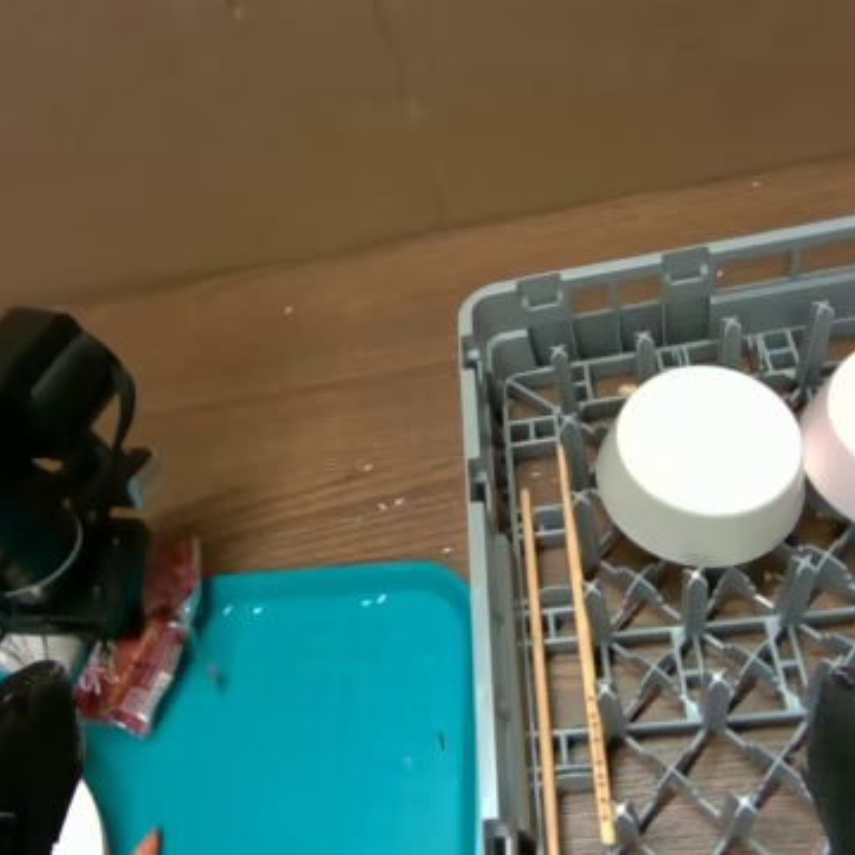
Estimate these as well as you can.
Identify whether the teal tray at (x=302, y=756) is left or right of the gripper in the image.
Left
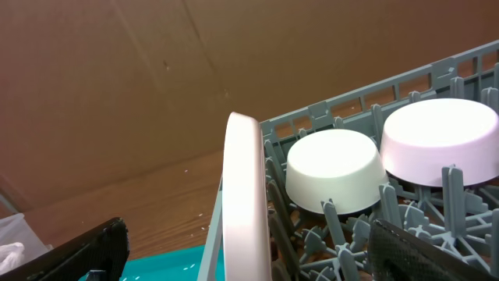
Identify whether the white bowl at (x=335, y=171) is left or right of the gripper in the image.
Right
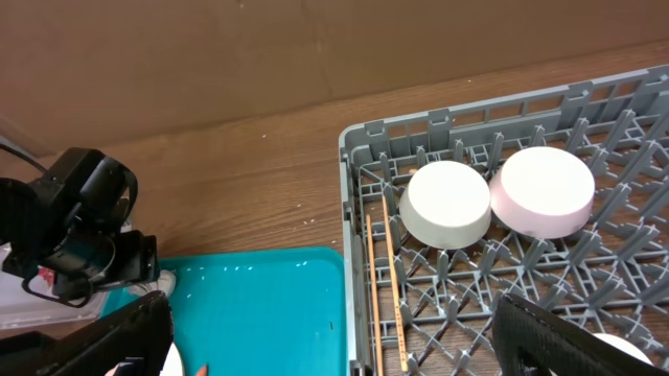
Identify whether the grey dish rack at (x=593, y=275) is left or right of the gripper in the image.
Right
